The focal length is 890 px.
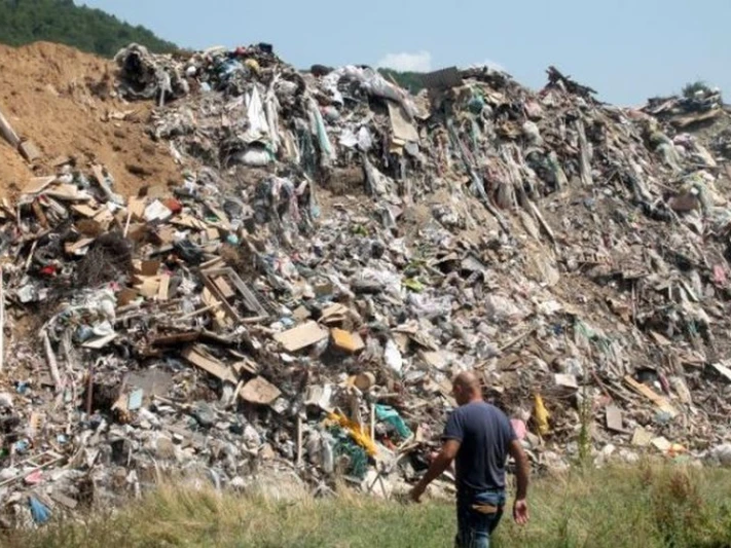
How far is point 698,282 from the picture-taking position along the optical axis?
15.0 m

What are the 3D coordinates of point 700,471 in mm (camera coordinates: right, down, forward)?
(3074, 1810, 8165)

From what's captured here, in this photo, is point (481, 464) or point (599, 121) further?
point (599, 121)

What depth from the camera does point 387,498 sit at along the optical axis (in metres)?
8.20

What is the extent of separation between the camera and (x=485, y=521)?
4.69 metres

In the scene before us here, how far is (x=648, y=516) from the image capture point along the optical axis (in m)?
5.85

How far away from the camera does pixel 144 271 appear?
9.81 m

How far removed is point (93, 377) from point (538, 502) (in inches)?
173

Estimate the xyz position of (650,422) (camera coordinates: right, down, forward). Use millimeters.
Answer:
(3696, 1921, 11551)

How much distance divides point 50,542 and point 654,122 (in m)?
16.4

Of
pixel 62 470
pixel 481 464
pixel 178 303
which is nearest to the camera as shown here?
pixel 481 464

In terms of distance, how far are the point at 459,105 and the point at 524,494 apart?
37.6 feet

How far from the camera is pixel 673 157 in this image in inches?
712

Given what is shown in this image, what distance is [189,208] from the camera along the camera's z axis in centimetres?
1123

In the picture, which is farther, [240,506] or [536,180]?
[536,180]

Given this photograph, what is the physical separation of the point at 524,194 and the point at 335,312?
6044 mm

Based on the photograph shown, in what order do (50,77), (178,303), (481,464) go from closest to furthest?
(481,464) < (178,303) < (50,77)

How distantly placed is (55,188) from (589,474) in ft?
22.1

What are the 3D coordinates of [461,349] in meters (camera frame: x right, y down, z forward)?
(1.23, 0.97, 11.46)

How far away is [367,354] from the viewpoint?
10.3 m

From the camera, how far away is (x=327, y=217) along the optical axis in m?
12.7

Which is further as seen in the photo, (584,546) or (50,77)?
(50,77)

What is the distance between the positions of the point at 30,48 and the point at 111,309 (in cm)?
558
